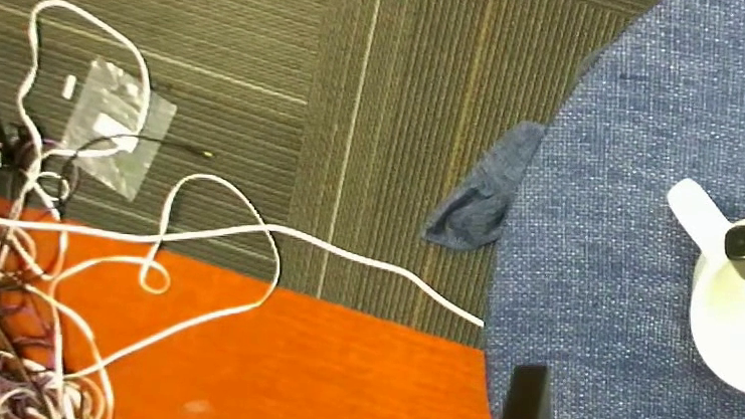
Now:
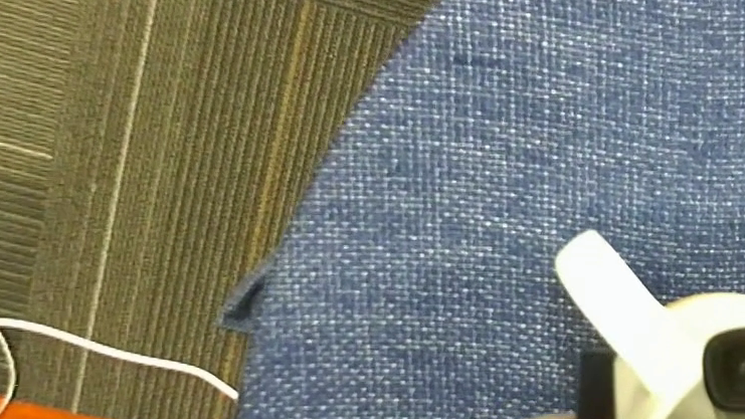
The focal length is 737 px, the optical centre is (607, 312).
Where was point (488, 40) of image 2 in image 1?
[639, 65]
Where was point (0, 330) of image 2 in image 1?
[270, 233]
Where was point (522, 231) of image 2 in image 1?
[653, 176]
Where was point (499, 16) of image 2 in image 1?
[646, 51]
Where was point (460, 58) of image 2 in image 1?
[623, 75]
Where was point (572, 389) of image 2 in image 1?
[678, 271]
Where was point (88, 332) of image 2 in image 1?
[329, 238]
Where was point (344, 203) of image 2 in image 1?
[555, 157]
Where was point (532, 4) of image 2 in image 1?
[665, 44]
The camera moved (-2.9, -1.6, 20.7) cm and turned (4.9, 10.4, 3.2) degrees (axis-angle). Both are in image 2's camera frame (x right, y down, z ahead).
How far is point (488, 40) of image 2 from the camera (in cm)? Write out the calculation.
In image 1: (639, 65)
Lens distortion: small
With the camera's turn undone = (639, 65) rotated by (-4.9, -10.4, -3.2) degrees = (493, 134)
Parallax in y = 134 - 40 = 94 px
Pixels from centre = 134 - 312 = -178 px
Depth = (focal length * move down - pixels from centre * move ahead) / parallax = (737 * (-1.6) - (-178) * 20.7) / 94 = (-1179.2 - (-3684.6)) / 94 = 2505.4 / 94 = 26.7 cm
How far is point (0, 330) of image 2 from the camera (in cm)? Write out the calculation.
In image 1: (270, 233)
Lens distortion: small
With the camera's turn undone = (270, 233) rotated by (-4.9, -10.4, -3.2) degrees = (91, 316)
Parallax in x = 91 - 0 = 91 px
Pixels from centre = 91 - 607 = -516 px
Depth = (focal length * move right - pixels from centre * move ahead) / parallax = (737 * (-2.9) - (-516) * 20.7) / 91 = (-2137.3 - (-10681.2)) / 91 = 8543.9 / 91 = 93.9 cm
